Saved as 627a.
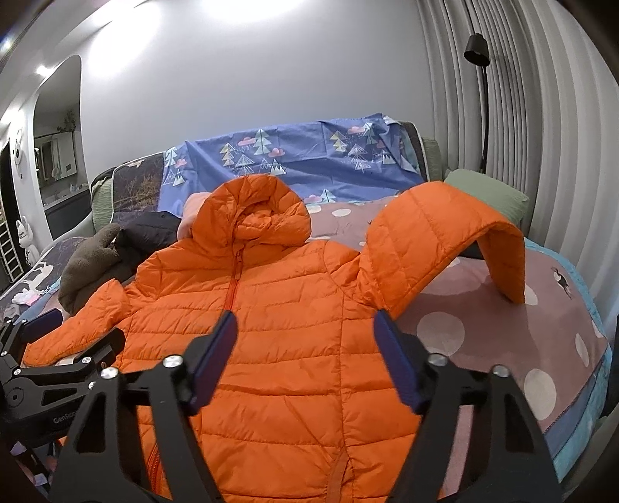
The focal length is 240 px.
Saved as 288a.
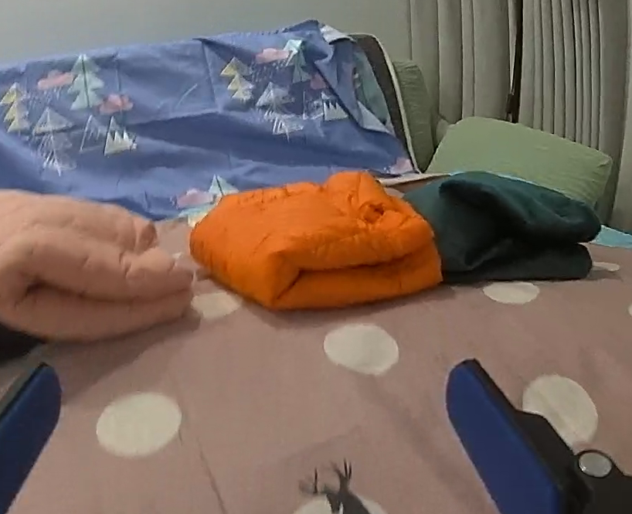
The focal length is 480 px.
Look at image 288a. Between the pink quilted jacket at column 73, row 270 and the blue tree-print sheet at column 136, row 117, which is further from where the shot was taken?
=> The blue tree-print sheet.
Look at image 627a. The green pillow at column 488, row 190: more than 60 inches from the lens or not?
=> No.
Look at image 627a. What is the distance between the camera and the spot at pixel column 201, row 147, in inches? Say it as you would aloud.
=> Forty-seven inches.
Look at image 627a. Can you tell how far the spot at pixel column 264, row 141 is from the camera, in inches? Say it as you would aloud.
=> Forty-seven inches.
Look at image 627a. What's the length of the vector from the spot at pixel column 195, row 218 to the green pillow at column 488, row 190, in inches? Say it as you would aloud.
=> Forty-four inches.
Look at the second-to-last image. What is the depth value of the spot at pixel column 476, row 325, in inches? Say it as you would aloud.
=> Ten inches.
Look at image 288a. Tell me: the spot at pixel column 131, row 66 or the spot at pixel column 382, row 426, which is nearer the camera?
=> The spot at pixel column 382, row 426.
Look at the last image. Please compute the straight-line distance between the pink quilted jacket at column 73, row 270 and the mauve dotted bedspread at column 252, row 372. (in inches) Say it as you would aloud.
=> Seven inches.
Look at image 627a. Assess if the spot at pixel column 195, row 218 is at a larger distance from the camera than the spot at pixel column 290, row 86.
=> No.
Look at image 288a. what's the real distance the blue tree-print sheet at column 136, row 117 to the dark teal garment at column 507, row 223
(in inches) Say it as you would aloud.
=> Thirty-seven inches.
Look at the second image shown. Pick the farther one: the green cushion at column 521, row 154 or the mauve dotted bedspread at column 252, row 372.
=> The green cushion.
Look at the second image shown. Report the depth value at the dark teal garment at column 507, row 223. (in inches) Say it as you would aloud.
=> Twenty-two inches.
